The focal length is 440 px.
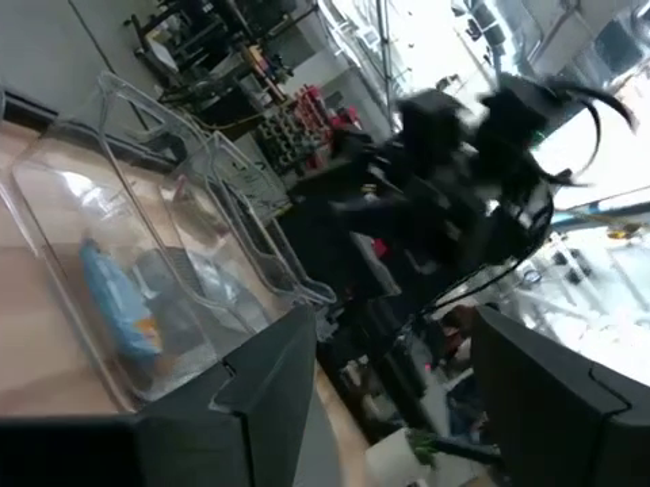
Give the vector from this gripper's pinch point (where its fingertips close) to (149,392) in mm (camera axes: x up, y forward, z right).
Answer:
(-85, 206, -140)

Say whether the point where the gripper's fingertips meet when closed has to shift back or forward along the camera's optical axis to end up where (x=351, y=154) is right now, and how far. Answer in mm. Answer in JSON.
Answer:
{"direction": "forward", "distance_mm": 252}

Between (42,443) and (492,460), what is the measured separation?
2.594 ft

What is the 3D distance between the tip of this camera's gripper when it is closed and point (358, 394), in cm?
69.2

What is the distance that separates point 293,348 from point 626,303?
14.221 ft

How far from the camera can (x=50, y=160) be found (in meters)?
0.356

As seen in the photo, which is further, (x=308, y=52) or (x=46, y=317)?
(x=308, y=52)

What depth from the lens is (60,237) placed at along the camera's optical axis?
0.320m

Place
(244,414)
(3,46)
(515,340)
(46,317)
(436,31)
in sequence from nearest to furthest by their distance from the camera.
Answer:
(244,414) < (515,340) < (46,317) < (3,46) < (436,31)

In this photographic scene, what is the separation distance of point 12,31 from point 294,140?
2159 millimetres

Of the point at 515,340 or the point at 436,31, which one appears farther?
the point at 436,31

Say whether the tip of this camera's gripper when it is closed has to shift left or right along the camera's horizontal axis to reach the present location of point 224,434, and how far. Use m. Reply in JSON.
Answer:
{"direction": "left", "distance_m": 0.029}

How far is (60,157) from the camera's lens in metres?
0.370

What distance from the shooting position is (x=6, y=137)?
0.327 meters

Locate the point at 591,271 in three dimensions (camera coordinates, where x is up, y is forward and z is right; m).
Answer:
(-0.247, 3.747, 2.379)

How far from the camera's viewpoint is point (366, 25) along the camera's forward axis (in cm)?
430.0

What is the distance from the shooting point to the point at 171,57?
391.6 centimetres

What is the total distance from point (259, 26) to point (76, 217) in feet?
13.485

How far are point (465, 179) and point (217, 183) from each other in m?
0.386

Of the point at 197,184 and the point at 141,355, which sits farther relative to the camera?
the point at 197,184

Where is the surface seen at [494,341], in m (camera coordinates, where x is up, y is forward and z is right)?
(-0.020, 0.087, 0.035)

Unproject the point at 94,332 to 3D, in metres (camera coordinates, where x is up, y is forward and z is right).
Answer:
(-0.058, 0.294, -0.150)

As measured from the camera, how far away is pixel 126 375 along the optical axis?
0.307 m

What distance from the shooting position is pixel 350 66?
14.342 ft

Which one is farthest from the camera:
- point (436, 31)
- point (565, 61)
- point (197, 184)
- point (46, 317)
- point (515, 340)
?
point (436, 31)

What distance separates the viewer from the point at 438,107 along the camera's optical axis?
0.349 m

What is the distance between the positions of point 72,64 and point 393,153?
8.448ft
